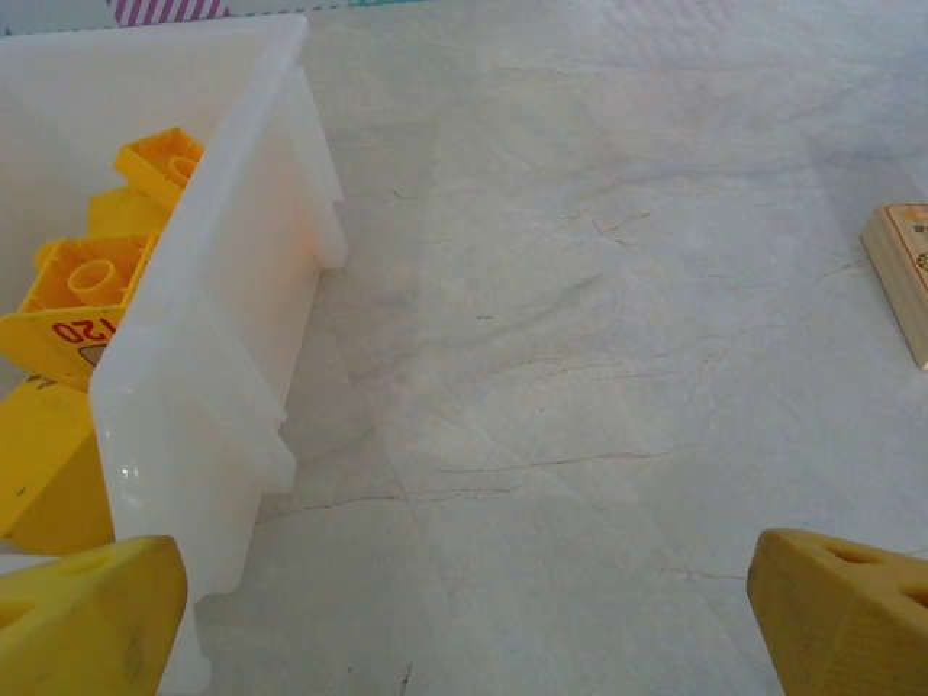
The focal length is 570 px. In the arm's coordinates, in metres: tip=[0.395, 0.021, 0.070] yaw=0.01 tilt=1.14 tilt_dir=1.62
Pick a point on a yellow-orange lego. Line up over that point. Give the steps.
Yellow-orange lego: at (155, 163)
Spot straight below the gripper: (487, 643)
Offset right in the picture ≈ -0.101 m
Offset up in the picture ≈ 0.132 m
Picture right, in the arm's axes = (cos(yaw), sin(yaw)) = (cos(0.01), sin(0.01)) = (1.000, 0.010)
Picture up, in the arm's axes = (-sin(yaw), cos(yaw)) = (-0.010, 1.000)
Move = offset right * picture right + offset up * picture up = -0.101 * (1.000, 0.010) + 0.132 * (-0.010, 1.000) = (-0.102, 0.131) m
Goal = tip + move = (0.395, 0.021) + (-0.102, 0.131) = (0.293, 0.152) m
Length of the move = sqrt((-0.102)^2 + 0.131^2) = 0.166 m
Lined up to begin with (within 0.02 m)? 0.166 >= 0.02, so no
